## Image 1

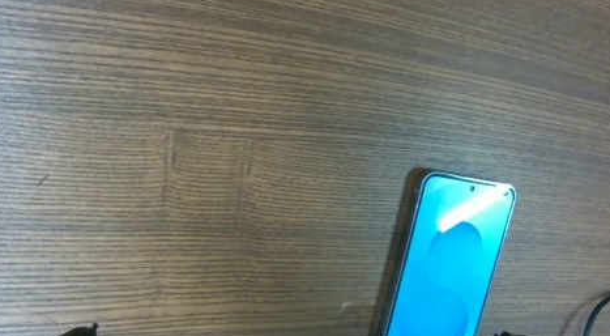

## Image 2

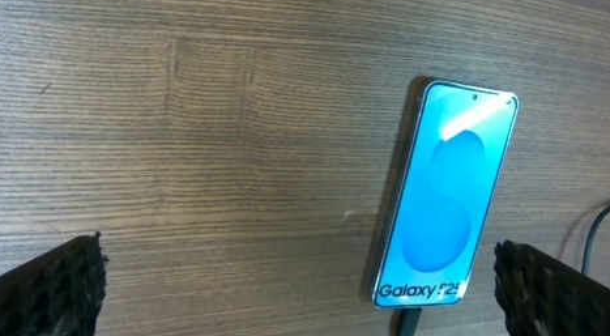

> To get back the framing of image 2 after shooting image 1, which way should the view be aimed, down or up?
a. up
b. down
b. down
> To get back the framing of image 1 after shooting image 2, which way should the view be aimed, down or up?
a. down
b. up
b. up
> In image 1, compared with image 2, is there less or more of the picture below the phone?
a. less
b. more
a. less
